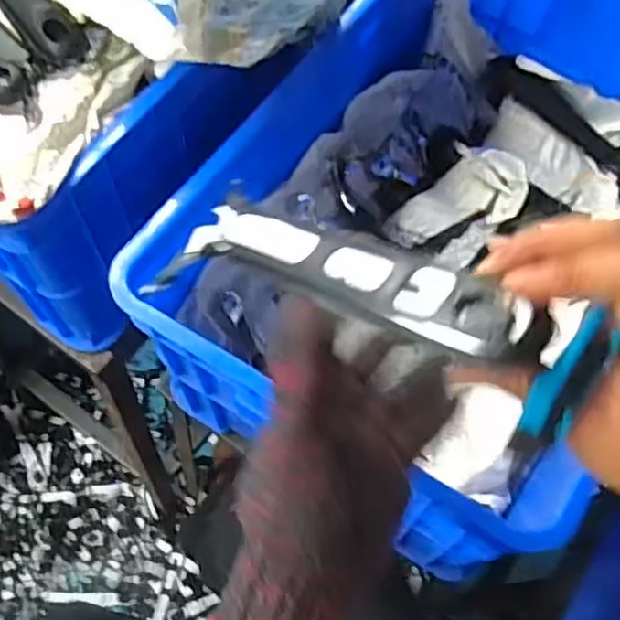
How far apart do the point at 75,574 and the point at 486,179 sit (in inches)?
33.63

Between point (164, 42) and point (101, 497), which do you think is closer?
point (164, 42)

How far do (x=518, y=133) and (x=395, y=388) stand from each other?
483mm

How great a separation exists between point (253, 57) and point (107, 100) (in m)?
0.112

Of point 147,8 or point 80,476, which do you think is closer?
point 147,8

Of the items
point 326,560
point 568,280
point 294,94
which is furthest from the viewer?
point 294,94

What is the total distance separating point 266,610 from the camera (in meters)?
0.261

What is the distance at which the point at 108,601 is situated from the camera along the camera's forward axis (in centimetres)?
100.3

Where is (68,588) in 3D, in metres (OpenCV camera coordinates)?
(-0.396, 0.455, 1.000)

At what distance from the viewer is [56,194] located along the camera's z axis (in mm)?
463

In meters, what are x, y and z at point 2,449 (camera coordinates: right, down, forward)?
(-0.529, 0.240, 1.081)

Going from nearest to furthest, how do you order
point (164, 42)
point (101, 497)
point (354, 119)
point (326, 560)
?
point (326, 560), point (164, 42), point (354, 119), point (101, 497)

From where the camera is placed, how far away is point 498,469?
0.514 metres

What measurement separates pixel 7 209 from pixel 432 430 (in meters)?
0.318

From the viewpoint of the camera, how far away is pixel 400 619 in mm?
478

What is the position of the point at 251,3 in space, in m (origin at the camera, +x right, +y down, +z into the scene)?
(-0.040, -0.197, 0.468)

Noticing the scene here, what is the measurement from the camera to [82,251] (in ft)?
1.732

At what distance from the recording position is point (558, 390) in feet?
0.826

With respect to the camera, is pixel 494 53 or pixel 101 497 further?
pixel 101 497

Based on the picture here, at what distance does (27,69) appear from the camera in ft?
1.850

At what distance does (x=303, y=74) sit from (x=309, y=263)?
31.2 centimetres

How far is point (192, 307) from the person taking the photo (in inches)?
22.11

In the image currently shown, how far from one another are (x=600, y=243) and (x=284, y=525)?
0.527 feet
